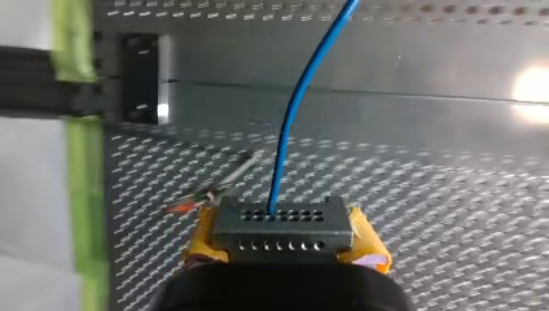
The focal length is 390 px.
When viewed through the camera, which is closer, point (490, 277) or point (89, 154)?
point (490, 277)

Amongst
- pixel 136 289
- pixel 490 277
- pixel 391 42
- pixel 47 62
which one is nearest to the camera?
pixel 391 42

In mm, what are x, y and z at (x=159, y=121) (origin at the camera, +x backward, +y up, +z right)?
(-451, 52, -134)

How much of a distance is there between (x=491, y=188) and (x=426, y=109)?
0.103m

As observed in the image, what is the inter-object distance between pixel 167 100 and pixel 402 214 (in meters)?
0.290

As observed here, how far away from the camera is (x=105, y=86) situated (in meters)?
0.460

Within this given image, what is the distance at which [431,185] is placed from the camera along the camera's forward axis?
0.404m

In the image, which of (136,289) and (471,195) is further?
(136,289)

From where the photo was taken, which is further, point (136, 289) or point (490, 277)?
point (136, 289)

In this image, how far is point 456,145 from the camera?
1.276 ft

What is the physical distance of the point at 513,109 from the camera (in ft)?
1.212

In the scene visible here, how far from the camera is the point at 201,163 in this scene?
456 mm

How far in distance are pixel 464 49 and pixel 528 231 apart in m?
0.193

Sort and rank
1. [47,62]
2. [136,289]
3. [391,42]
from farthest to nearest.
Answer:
[136,289] > [47,62] > [391,42]

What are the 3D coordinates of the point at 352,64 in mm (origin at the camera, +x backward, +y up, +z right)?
(-392, 103, 77)

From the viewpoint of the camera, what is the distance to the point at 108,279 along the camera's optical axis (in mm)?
526

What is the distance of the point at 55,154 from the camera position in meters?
0.500

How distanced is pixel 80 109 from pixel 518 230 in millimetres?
506

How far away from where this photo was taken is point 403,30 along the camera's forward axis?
0.375 m

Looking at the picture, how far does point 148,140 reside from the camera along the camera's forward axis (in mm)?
464

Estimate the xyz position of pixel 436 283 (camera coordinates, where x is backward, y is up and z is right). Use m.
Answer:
(-0.428, -0.127, 0.176)

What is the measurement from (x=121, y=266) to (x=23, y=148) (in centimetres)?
19.9

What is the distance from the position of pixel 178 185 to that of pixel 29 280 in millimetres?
294
